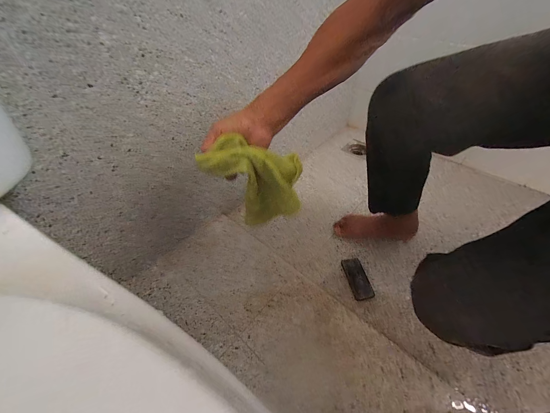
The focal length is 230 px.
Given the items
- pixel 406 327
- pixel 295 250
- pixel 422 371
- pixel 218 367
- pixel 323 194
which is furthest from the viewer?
pixel 323 194

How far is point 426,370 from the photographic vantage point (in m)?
0.448

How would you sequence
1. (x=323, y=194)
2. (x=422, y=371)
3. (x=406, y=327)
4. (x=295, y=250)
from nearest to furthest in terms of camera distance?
1. (x=422, y=371)
2. (x=406, y=327)
3. (x=295, y=250)
4. (x=323, y=194)

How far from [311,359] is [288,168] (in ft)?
1.251

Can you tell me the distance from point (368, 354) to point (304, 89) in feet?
1.660

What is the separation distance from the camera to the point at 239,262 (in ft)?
2.003

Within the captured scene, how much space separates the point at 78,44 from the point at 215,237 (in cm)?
47.3

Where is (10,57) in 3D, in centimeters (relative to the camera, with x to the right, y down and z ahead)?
(-31.3, -17.6, 27.5)

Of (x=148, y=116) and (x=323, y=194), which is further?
(x=323, y=194)

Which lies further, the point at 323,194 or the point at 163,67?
the point at 323,194

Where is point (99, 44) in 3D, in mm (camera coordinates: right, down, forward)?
(-247, -227, 327)

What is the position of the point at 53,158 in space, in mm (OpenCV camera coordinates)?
(-332, -72, 348)

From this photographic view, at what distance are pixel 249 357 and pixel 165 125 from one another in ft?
1.608

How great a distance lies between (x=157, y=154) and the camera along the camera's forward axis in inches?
18.55

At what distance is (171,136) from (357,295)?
0.549 m

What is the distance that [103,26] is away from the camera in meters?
0.320

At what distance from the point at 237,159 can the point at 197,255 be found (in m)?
0.372

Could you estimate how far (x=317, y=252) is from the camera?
0.659 m

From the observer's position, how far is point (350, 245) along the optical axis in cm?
66.6

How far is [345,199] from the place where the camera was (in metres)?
0.801

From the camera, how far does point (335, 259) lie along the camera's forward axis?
25.56 inches

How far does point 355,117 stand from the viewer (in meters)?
1.060

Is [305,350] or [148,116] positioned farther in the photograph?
[305,350]
